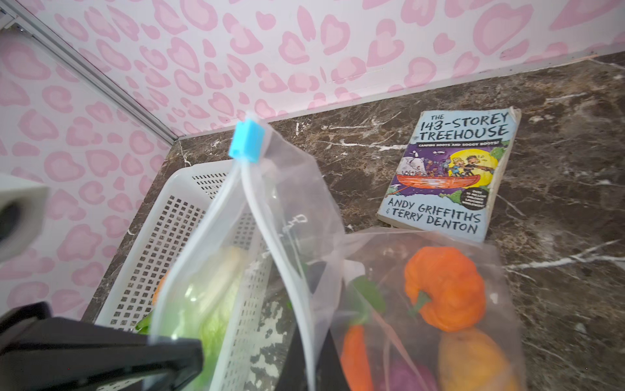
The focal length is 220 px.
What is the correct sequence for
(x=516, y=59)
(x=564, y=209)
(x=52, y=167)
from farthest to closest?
(x=52, y=167) → (x=516, y=59) → (x=564, y=209)

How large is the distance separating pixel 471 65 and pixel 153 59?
696 millimetres

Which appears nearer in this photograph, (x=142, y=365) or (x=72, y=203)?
(x=142, y=365)

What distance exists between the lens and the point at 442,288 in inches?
7.59

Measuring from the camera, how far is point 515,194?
0.29 m

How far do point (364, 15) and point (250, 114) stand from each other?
367 millimetres

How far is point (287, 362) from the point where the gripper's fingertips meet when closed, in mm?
30

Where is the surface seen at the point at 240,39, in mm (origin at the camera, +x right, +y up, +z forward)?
(-146, 303, 451)

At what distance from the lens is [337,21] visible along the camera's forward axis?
1.280 ft

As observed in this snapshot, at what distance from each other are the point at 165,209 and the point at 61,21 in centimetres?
48.4

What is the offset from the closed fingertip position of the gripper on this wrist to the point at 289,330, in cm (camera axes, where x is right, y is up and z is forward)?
(-1.8, -6.3, 10.4)

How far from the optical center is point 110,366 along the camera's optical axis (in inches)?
3.95

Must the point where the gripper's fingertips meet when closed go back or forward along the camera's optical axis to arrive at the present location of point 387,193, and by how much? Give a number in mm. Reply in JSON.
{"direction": "forward", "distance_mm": 244}

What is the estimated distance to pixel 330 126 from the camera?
0.48 meters

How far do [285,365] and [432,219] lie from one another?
0.925ft

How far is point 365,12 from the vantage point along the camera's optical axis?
1.222 feet

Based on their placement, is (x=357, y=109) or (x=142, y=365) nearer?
(x=142, y=365)

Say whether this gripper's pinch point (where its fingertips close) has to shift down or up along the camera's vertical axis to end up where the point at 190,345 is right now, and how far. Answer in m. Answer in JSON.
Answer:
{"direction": "down", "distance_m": 0.026}

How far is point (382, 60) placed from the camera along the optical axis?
43.1cm

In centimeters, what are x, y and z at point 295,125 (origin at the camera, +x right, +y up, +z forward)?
(-3.6, 15.9, 53.0)

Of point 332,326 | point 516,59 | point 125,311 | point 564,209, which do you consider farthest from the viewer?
point 516,59

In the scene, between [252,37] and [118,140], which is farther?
[118,140]

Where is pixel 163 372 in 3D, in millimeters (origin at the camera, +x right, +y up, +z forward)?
(-76, -86, 113)

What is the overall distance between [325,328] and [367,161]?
0.35m

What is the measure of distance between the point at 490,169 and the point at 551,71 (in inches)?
8.64

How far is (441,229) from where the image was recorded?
10.98 inches

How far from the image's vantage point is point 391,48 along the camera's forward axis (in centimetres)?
40.9
